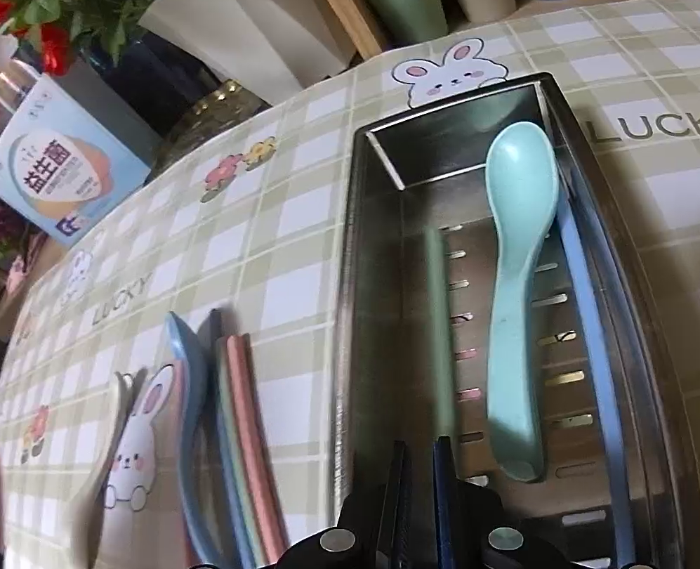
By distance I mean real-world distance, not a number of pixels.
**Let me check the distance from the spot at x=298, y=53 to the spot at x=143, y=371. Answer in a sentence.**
The spot at x=298, y=53 and the spot at x=143, y=371 sit about 30.5cm from each other.

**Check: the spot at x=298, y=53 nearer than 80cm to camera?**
Yes.

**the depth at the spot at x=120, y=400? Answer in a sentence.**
From the lens, the spot at x=120, y=400 is about 26.3cm away.

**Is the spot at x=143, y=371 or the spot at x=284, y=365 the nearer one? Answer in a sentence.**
Weighing the spot at x=143, y=371 against the spot at x=284, y=365 for camera distance, the nearer is the spot at x=284, y=365.

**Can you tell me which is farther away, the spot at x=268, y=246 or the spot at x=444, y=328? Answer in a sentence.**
Of the spot at x=268, y=246 and the spot at x=444, y=328, the one sitting further away is the spot at x=268, y=246.

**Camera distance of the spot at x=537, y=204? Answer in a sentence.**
The spot at x=537, y=204 has a depth from the camera of 15.8cm.

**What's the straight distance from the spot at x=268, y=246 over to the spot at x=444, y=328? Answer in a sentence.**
Going straight from the spot at x=268, y=246 to the spot at x=444, y=328 covers 13.2cm.

